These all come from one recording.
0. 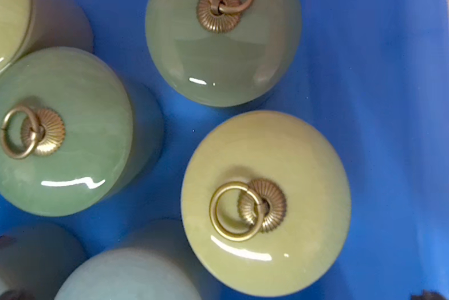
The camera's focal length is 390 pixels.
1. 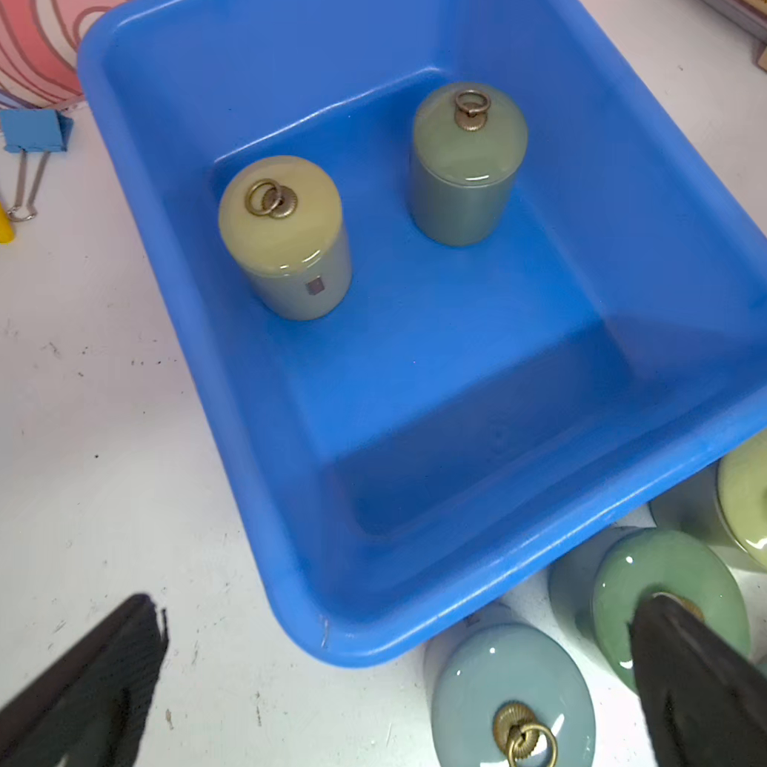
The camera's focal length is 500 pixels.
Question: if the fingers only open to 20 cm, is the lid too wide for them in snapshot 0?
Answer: no

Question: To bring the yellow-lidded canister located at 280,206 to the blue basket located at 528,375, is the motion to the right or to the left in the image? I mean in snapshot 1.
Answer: right

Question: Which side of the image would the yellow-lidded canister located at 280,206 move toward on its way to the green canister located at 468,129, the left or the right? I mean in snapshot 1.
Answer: right

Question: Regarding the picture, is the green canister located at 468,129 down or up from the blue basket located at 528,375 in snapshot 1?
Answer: up

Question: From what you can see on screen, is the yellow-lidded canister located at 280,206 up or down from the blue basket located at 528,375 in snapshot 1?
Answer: up

